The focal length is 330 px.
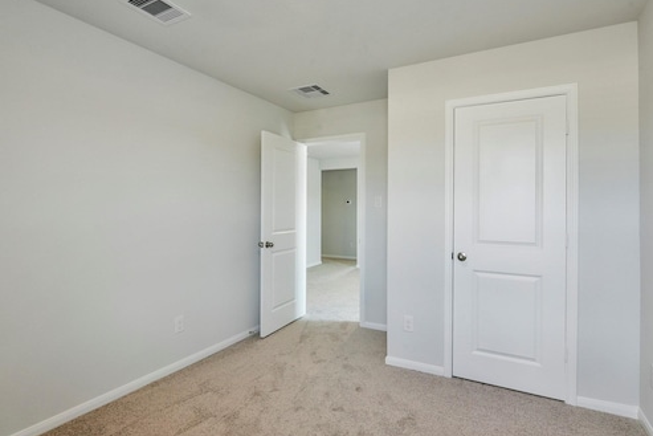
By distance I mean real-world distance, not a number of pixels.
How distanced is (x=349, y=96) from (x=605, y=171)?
2.32 meters

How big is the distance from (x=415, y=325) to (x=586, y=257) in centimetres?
129

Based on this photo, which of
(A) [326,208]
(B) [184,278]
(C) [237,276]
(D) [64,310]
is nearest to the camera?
(D) [64,310]

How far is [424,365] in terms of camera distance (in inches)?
105

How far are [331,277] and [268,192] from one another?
3299mm

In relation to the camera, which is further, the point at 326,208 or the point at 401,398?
the point at 326,208

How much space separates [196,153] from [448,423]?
2713mm

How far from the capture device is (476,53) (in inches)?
93.3

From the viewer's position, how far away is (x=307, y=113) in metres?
3.99

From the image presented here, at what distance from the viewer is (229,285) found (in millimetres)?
3236

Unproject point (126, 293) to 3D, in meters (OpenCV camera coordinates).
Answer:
(-1.40, 0.52, 2.41)

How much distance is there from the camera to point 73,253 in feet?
6.93

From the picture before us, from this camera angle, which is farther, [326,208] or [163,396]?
[326,208]

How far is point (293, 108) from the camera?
3878 millimetres

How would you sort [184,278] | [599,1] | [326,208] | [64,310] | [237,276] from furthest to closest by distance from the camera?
[326,208] > [237,276] > [184,278] > [64,310] > [599,1]

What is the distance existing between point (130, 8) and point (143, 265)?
170 cm

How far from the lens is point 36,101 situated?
1.93m

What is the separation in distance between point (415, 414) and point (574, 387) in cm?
108

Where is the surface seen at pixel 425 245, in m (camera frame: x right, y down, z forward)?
(0.80, 0.21, 2.62)

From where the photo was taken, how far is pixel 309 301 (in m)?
4.76

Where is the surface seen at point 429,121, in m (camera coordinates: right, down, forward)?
(0.83, -0.77, 2.55)

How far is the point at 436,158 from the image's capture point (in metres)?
2.53

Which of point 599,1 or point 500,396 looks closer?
point 599,1
